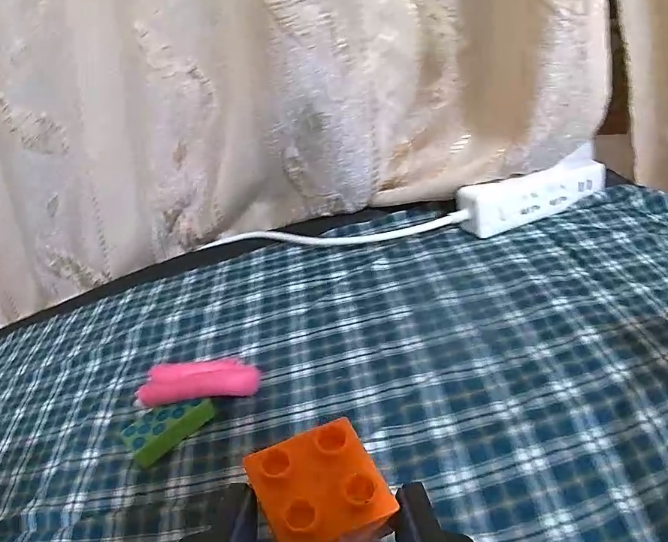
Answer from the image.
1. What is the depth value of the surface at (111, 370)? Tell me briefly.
The distance between the lens and the surface at (111, 370) is 35.5 centimetres.
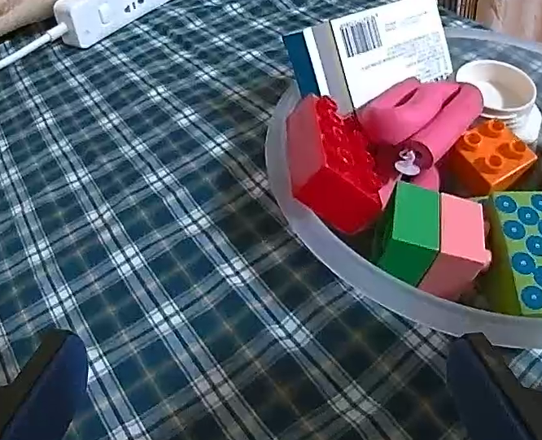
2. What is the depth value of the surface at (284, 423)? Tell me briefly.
The distance between the lens and the surface at (284, 423) is 17.2 centimetres.
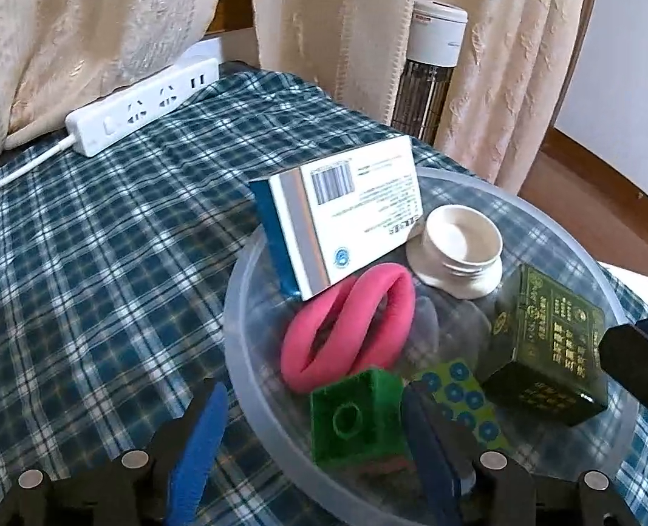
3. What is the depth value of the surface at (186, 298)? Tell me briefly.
The distance between the lens and the surface at (186, 298) is 19.7 centimetres.
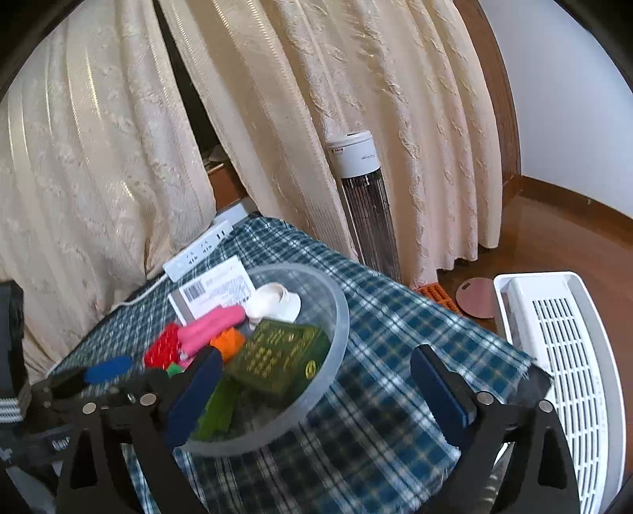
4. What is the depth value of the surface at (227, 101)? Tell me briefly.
The distance between the lens and the surface at (227, 101) is 44.2 centimetres.
